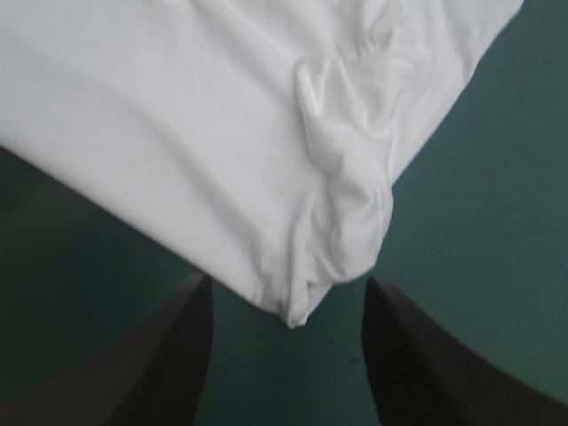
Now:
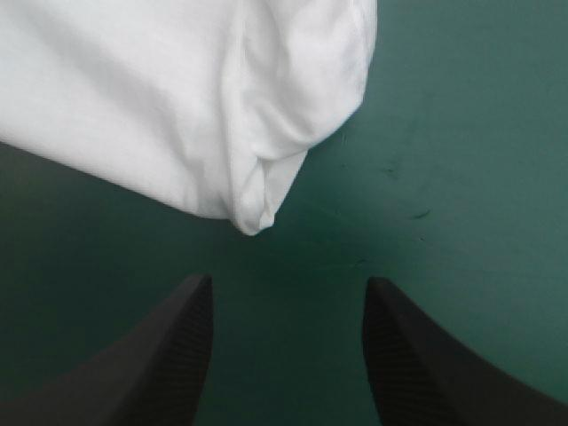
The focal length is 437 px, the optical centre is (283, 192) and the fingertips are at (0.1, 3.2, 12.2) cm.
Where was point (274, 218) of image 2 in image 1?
[306, 321]
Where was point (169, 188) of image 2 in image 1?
[244, 286]
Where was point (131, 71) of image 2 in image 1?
[240, 213]
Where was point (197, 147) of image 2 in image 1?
[270, 266]
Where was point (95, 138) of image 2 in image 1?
[206, 246]
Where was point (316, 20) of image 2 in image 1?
[359, 218]
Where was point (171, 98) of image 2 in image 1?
[261, 233]
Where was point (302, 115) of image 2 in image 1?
[341, 266]
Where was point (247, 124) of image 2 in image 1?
[305, 261]
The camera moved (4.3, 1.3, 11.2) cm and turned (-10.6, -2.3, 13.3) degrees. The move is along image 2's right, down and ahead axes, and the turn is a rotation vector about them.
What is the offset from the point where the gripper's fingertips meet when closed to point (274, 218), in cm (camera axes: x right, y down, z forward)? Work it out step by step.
Match in image 1: (306, 321)
Lens distortion: small
With the camera's turn undone = (306, 321) rotated by (10.6, 2.3, -13.3) degrees = (341, 227)
Parallax in x = 341 - 274 = 67 px
Pixels from centre = 341 - 283 = 58 px
Depth = (focal length * move right - pixels from centre * move ahead) / parallax = (437 * 4.3 - 58 * 11.2) / 67 = (1879.1 - 649.6) / 67 = 1229.5 / 67 = 18.4 cm
Right of the camera = (x - centre x) * depth / focal length = (274 - 283) * 18.4 / 437 = -0.4 cm
Down from the camera = (y - centre y) * depth / focal length = (218 - 192) * 18.4 / 437 = 1.1 cm
Offset = (right, down, depth) - fingertips = (-0.4, 1.1, 18.4) - (0.1, 3.2, 12.2) = (-0.5, -2.1, 6.2) cm
Between the fingers? no
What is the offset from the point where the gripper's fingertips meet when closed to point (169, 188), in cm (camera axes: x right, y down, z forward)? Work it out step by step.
Match in image 1: (244, 286)
Lens distortion: small
With the camera's turn undone = (244, 286) rotated by (10.6, 2.3, -13.3) degrees = (275, 209)
Parallax in x = 275 - 169 = 106 px
Pixels from centre = 275 - 283 = -8 px
Depth = (focal length * move right - pixels from centre * move ahead) / parallax = (437 * 4.3 - (-8) * 11.2) / 106 = (1879.1 - (-89.6)) / 106 = 1968.7 / 106 = 18.6 cm
Right of the camera = (x - centre x) * depth / focal length = (169 - 283) * 18.6 / 437 = -4.9 cm
Down from the camera = (y - centre y) * depth / focal length = (188 - 192) * 18.6 / 437 = -0.2 cm
Offset = (right, down, depth) - fingertips = (-4.9, -0.2, 18.6) - (0.1, 3.2, 12.2) = (-5.0, -3.4, 6.4) cm
Between the fingers? no
